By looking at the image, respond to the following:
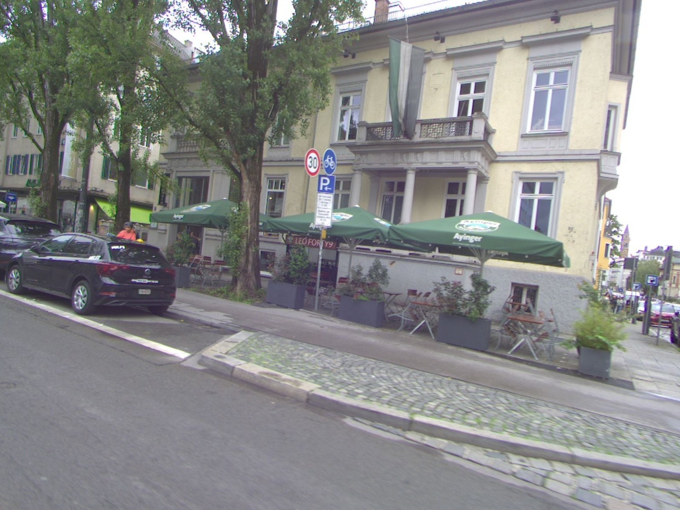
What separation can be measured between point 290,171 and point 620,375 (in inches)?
632

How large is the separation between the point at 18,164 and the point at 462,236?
42.3m

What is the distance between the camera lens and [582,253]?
13.4 metres

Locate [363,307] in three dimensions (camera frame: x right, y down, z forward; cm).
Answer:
(55, 118, 967)

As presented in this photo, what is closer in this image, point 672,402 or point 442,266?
point 672,402

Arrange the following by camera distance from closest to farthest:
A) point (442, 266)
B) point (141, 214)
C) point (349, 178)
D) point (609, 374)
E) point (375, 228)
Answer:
point (609, 374), point (375, 228), point (442, 266), point (349, 178), point (141, 214)

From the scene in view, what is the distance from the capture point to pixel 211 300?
36.3 feet

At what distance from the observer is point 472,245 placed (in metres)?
8.40

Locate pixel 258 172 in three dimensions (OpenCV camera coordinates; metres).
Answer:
(-2.40, -2.34, 12.53)

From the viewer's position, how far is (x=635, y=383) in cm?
700

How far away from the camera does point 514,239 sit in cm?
801

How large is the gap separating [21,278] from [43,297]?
1.81 feet

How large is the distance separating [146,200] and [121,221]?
810 inches

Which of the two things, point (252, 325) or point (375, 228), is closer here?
point (252, 325)

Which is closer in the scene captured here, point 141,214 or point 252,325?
point 252,325

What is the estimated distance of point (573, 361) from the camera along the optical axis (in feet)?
27.9

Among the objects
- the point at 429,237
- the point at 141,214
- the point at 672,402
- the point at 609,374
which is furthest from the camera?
the point at 141,214

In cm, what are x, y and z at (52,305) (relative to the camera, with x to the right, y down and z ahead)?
(-556, 94, 824)

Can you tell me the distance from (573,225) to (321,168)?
9076 mm

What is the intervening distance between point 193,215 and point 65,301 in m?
5.01

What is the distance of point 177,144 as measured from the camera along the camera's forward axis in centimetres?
2271

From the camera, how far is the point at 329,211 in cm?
1016

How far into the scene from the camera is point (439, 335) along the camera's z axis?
8.68 metres
